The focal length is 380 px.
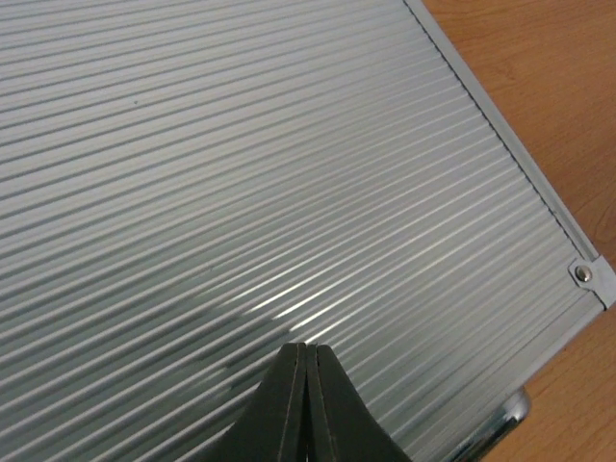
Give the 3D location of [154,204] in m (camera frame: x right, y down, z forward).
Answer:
(-0.053, -0.010, 0.133)

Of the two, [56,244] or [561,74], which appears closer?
[56,244]

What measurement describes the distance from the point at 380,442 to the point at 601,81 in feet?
1.099

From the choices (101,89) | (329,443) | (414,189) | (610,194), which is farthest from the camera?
(610,194)

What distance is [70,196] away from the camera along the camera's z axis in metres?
0.128

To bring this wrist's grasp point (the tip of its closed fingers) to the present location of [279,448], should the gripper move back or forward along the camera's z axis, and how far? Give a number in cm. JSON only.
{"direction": "back", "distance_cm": 4.3}

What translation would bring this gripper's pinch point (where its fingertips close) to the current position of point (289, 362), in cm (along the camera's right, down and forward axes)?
(-0.4, -0.7, -1.5)

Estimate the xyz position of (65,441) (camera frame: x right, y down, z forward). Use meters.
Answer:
(-0.066, 0.058, 0.104)

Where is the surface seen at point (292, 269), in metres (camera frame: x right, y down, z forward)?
(-0.004, 0.013, 0.135)

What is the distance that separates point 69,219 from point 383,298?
114 millimetres

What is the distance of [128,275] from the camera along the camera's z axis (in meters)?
0.124

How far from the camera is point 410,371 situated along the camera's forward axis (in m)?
0.135

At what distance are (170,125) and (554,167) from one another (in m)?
0.226

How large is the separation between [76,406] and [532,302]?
0.176 meters

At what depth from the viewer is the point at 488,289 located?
0.160m

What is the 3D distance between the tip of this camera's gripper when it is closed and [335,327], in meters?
0.035

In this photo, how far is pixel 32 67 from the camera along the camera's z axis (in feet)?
0.461

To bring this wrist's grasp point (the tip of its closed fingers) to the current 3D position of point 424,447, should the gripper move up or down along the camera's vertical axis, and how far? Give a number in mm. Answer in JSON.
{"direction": "down", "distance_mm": 37}

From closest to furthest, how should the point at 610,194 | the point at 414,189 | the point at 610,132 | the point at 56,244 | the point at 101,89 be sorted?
the point at 56,244 → the point at 101,89 → the point at 414,189 → the point at 610,194 → the point at 610,132

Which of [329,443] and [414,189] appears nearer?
[329,443]

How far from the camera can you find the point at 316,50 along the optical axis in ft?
0.586

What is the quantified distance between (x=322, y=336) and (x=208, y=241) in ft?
0.169

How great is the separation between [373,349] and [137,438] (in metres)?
0.079

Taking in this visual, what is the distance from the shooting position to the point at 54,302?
0.380 feet

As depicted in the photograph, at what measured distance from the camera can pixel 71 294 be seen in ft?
0.387

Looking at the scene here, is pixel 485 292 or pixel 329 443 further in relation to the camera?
pixel 485 292

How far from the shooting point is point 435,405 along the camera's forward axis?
0.133 m
